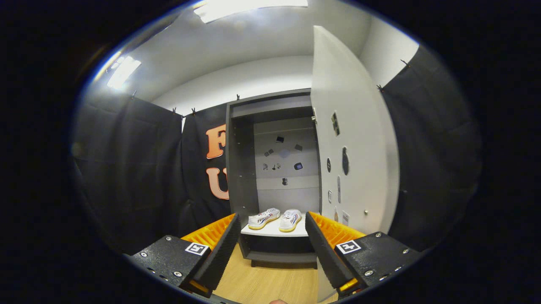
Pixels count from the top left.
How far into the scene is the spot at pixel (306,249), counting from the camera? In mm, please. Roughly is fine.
About 519 mm
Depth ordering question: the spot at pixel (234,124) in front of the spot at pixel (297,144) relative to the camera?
Yes
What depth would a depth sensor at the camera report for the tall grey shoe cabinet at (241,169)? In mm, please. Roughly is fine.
About 608 mm
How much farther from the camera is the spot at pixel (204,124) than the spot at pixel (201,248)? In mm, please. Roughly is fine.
About 1056 mm
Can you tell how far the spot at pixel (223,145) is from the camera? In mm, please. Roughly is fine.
About 1056 mm
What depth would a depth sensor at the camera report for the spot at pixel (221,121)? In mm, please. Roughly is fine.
About 1080 mm
